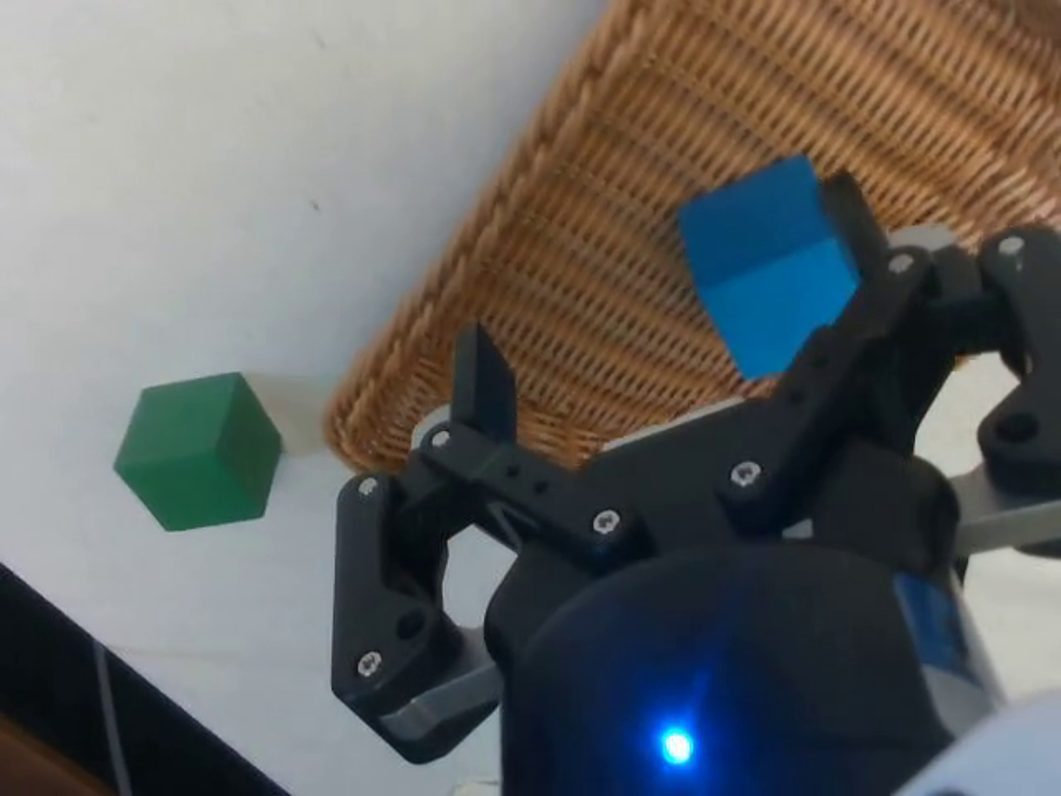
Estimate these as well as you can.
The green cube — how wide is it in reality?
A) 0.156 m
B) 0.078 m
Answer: B) 0.078 m
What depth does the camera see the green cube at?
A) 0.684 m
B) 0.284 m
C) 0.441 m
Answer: C) 0.441 m
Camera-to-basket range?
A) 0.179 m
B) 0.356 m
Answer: B) 0.356 m
